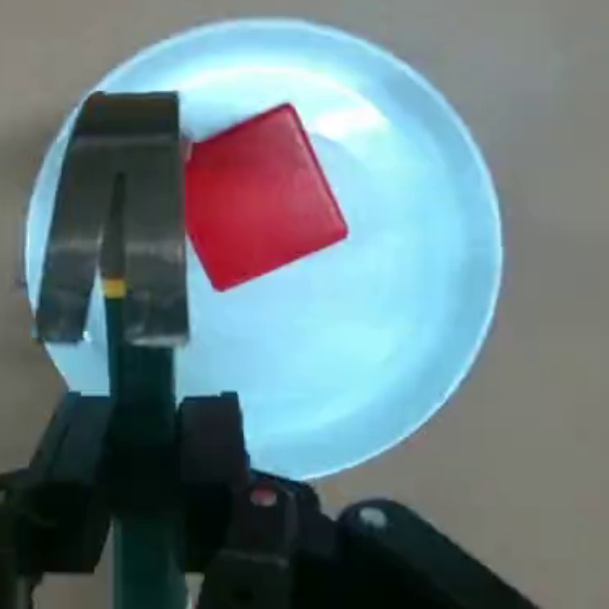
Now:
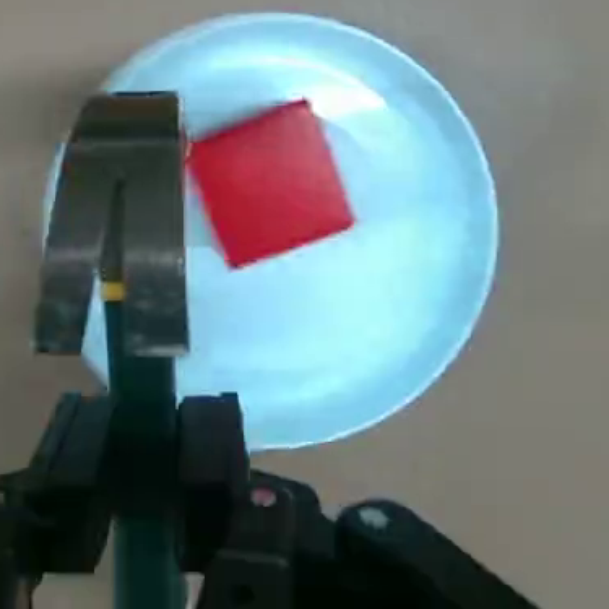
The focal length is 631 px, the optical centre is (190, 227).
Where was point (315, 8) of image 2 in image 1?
[303, 16]
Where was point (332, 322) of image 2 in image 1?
[330, 343]
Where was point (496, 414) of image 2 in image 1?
[508, 439]
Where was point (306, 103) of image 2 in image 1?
[292, 107]
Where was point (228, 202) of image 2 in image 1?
[216, 213]
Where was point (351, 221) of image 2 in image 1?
[344, 233]
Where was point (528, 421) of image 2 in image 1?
[543, 445]
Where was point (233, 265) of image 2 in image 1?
[224, 283]
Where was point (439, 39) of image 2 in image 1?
[431, 45]
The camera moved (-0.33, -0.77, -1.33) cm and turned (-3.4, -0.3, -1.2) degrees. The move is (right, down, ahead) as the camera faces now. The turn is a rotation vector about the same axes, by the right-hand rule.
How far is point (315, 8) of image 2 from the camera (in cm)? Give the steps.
Match in image 1: (303, 16)
Lens distortion: small
Corrected for the turn = (303, 16) rotated by (3.4, 0.3, 1.2) degrees = (314, -24)
Parallax in y = -24 - 8 = -32 px
Pixels from centre = -24 - 227 = -251 px
Depth = (focal length * move down - pixels from centre * move ahead) / parallax = (631 * (-0.77) - (-251) * (-1.33)) / (-32) = (-485.87 - 333.83) / (-32) = -819.7 / (-32) = 25.6 cm
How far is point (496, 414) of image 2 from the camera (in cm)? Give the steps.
Match in image 1: (508, 439)
Lens distortion: small
Corrected for the turn = (508, 439) rotated by (3.4, 0.3, 1.2) degrees = (502, 405)
Parallax in y = 405 - 414 = -9 px, too small to triangulate
Depth: about 29.1 cm
